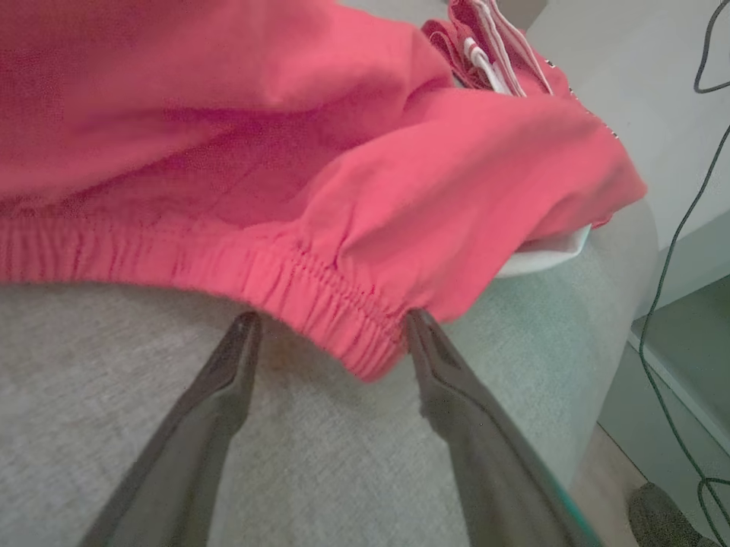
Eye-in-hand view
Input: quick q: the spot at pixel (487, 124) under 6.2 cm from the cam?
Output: nope
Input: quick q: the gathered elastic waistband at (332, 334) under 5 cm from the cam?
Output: nope
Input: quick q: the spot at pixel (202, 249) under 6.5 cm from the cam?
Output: nope
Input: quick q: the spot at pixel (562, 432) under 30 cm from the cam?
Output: yep
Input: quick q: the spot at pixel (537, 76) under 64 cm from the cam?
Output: yep
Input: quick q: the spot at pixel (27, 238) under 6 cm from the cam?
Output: nope
